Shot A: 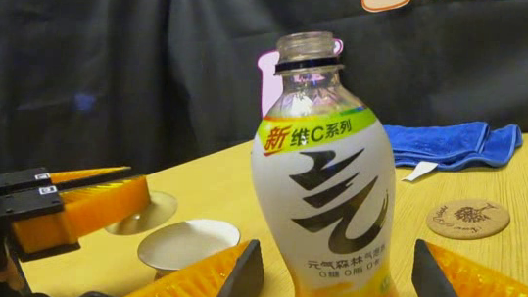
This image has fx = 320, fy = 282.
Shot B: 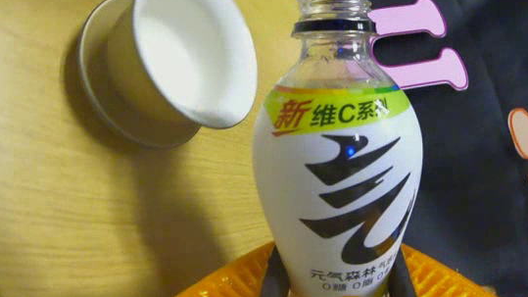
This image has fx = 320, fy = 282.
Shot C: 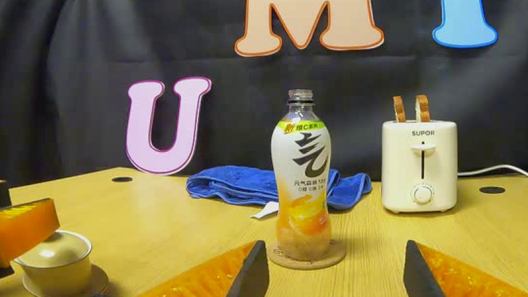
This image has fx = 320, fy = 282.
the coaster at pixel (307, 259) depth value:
35.1 cm.
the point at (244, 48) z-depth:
78.5 cm.
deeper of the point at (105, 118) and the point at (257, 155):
The point at (105, 118).
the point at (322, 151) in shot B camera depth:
8.4 cm.
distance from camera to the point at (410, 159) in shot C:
45.0 cm.
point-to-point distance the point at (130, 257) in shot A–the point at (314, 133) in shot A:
37.2 cm.
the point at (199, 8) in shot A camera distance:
99.0 cm.
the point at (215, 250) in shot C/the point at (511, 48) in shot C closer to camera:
The point at (215, 250) in shot C.
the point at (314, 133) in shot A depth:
11.0 cm.
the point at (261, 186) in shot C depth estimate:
66.5 cm.
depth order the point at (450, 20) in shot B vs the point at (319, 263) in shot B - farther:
The point at (450, 20) in shot B.
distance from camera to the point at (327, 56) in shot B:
9.1 cm.
